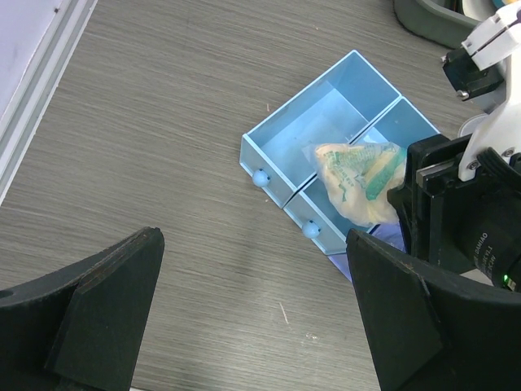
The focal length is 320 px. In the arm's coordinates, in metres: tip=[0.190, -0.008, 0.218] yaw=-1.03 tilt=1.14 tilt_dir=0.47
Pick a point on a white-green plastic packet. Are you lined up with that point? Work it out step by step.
White-green plastic packet: pixel (359, 173)
Spot straight below the gripper: (229, 262)
Offset right in the picture: about 0.113 m
Offset up in the picture: about 0.076 m
Picture right, in the arm's axes = (cos(yaw), sin(yaw)) = (cos(-1.03), sin(-1.03)) = (0.515, -0.857)
Picture up, in the arm's axes = (-sin(yaw), cos(yaw)) = (0.857, 0.515)
Move = offset right * picture right + offset up * picture up = 0.113 * (0.515, -0.857) + 0.076 * (0.857, 0.515) = (0.123, -0.058) m
New position = tip + move = (0.190, -0.008) + (0.123, -0.058) = (0.313, -0.066) m
Distance to move = sqrt(0.123^2 + (-0.058)^2) = 0.136 m
Lined up (within 0.02 m)? 0.136 >= 0.02, so no
